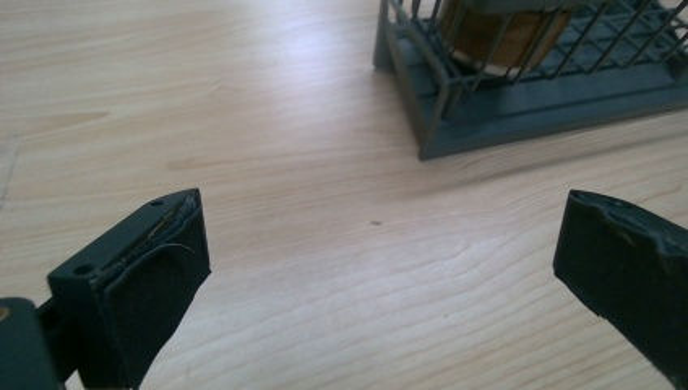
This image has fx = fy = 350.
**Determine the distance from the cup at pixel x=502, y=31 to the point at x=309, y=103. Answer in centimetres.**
roughly 12.6 cm

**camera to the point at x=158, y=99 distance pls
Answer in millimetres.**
The depth is 236 mm.

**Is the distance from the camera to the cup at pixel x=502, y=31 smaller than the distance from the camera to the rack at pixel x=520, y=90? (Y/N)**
Y

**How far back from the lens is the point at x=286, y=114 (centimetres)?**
About 23.6 cm.

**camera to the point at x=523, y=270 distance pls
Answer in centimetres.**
About 18.5 cm from the camera.

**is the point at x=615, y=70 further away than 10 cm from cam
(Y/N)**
Y

